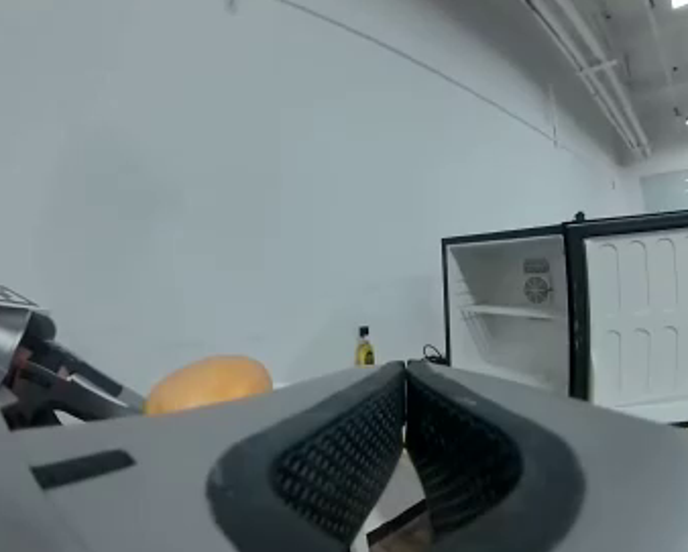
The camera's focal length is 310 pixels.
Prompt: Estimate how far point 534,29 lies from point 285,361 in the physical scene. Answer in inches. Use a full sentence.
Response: The straight-line distance between point 285,361 and point 534,29 is 120 inches.

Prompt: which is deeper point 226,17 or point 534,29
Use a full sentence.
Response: In this photo, of point 226,17 and point 534,29, the more distant one is point 534,29.

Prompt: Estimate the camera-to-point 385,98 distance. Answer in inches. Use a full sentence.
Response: The depth of point 385,98 is 42 inches.

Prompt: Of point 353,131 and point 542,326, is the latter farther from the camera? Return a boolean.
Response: false

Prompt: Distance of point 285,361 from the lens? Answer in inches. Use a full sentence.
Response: Seen from the camera, point 285,361 lies at a depth of 36 inches.

